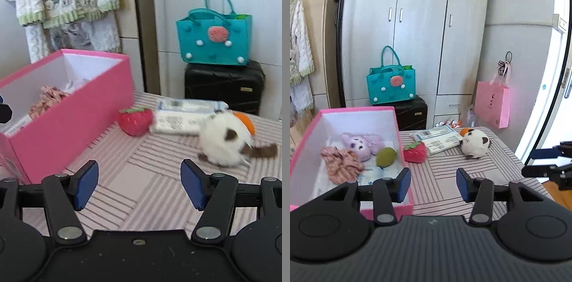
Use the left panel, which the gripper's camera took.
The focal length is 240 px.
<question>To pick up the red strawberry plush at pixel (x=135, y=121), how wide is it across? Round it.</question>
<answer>6 centimetres</answer>
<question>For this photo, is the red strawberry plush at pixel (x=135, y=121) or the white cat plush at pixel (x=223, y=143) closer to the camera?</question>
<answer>The white cat plush</answer>
